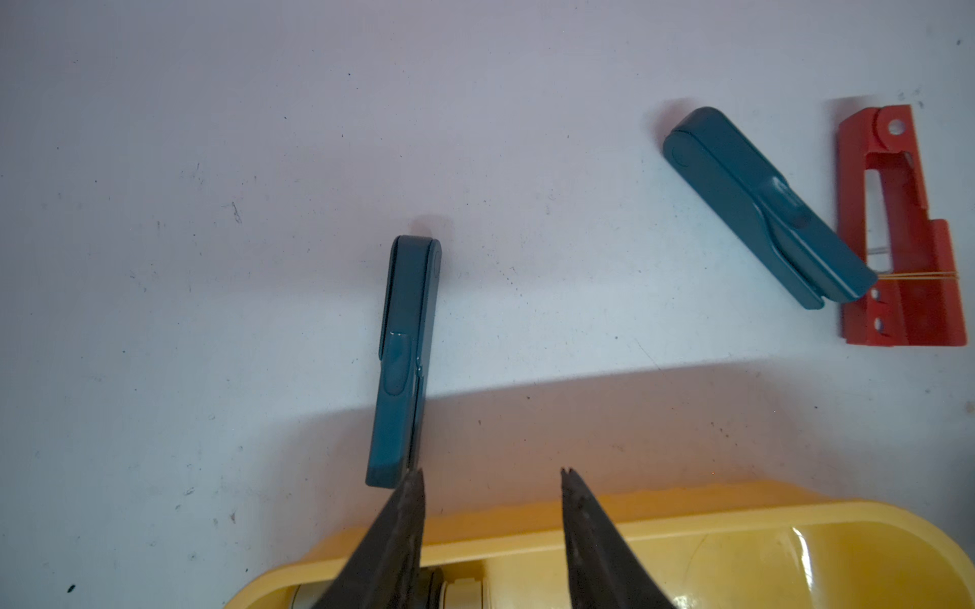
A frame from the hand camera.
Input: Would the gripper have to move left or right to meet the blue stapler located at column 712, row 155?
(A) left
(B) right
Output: (B)
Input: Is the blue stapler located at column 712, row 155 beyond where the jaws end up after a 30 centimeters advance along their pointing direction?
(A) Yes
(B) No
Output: (B)
